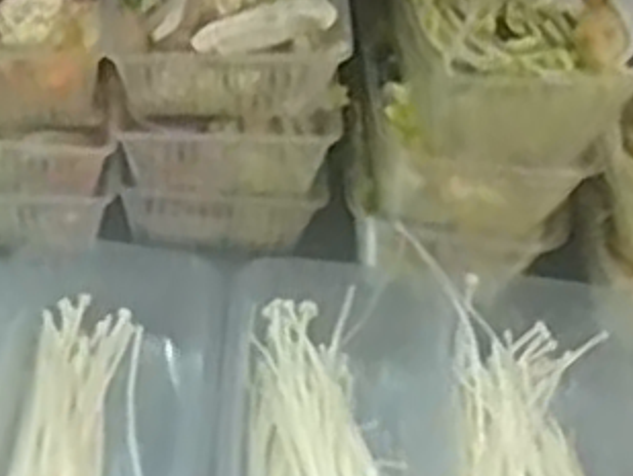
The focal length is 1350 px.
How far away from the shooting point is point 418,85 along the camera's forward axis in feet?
2.148

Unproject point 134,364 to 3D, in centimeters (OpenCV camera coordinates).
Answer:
(-9.2, 6.3, 66.9)

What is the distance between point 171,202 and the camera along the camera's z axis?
69.1 cm

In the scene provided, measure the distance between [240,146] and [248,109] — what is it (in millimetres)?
23

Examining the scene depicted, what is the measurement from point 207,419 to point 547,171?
19.8cm

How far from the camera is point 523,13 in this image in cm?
61.8

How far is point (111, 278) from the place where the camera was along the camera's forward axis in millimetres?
688

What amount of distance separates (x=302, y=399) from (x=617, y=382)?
0.535 ft

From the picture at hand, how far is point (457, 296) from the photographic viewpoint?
0.668m

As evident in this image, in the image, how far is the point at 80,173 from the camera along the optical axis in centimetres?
65.6

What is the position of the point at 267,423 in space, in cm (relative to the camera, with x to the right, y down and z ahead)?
(-2.4, 8.9, 64.7)

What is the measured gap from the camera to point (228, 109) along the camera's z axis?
2.104 ft

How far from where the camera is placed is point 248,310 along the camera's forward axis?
0.653 m

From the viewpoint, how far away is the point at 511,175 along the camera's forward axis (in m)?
0.650

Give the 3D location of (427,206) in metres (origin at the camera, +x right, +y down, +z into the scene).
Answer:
(0.052, -0.015, 0.656)

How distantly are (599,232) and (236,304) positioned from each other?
190mm

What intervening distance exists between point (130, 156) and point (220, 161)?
4.7 cm
